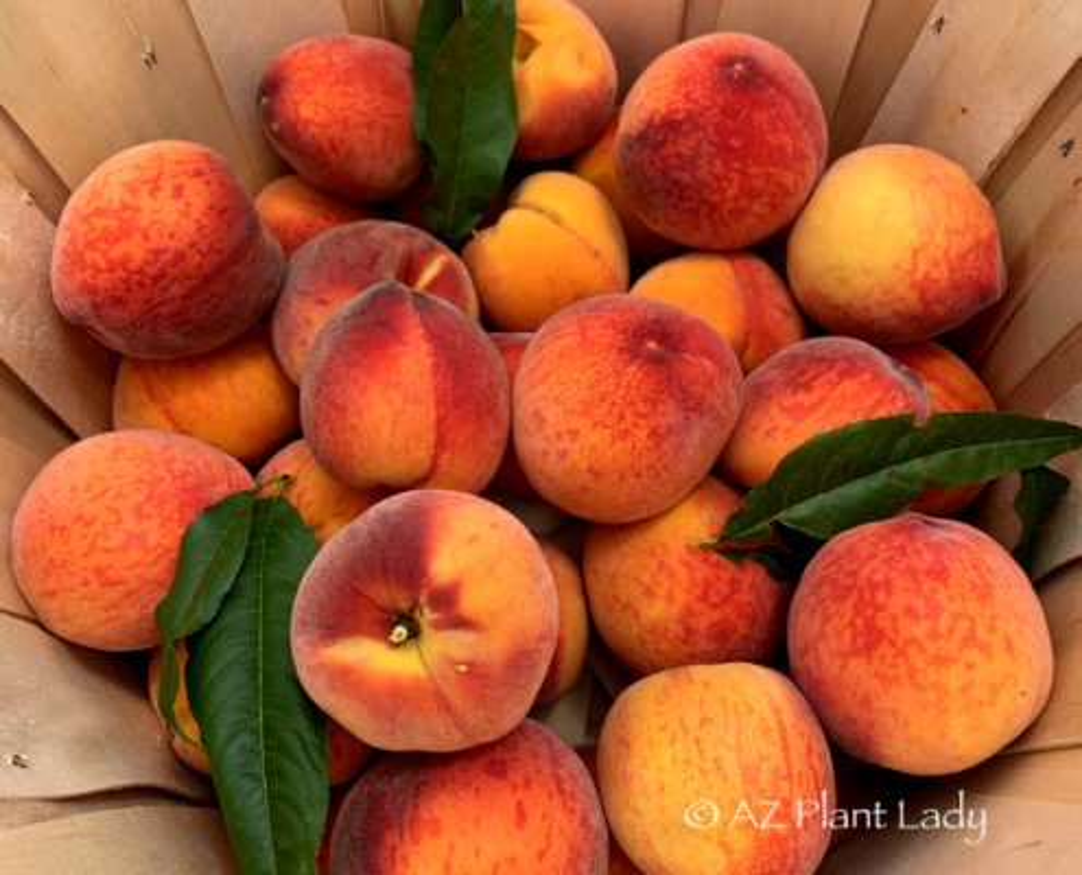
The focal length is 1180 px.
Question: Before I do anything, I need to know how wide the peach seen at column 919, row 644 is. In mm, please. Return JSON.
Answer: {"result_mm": 68}

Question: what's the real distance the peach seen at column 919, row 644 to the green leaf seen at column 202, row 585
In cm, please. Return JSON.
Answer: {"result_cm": 18.3}

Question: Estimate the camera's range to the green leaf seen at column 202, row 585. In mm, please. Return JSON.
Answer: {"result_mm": 308}

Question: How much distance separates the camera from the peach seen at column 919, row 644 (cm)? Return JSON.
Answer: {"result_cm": 29.2}

